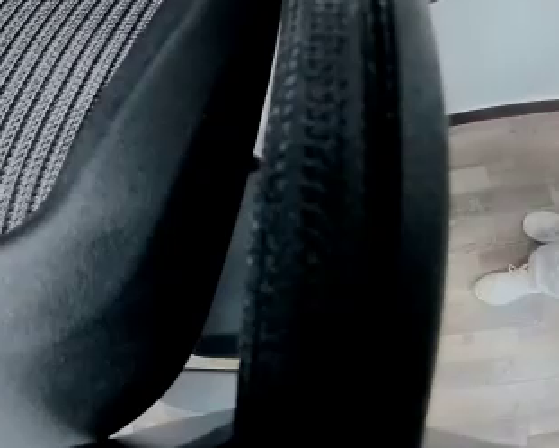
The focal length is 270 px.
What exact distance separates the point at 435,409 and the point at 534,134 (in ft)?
3.575

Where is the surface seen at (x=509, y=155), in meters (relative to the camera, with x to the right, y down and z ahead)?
(0.837, -0.294, 0.826)

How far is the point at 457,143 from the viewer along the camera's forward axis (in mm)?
928

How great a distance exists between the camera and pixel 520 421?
530 millimetres

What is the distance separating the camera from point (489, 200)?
32.13 inches

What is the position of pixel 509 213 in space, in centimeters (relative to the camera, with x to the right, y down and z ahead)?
(79.0, -7.3, 77.2)

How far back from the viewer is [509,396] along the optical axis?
580mm

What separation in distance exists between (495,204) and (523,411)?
71.6 centimetres

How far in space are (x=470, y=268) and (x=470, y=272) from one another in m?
0.012

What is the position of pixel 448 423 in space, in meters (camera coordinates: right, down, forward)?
(0.559, 0.634, 0.635)

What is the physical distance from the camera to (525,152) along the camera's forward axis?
0.802 metres

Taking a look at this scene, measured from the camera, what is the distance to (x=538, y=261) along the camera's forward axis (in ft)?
2.231

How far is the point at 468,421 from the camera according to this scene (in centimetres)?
60.9

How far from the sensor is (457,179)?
89.1cm

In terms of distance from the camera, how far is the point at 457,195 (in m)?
0.874

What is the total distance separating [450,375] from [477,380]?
0.307 ft
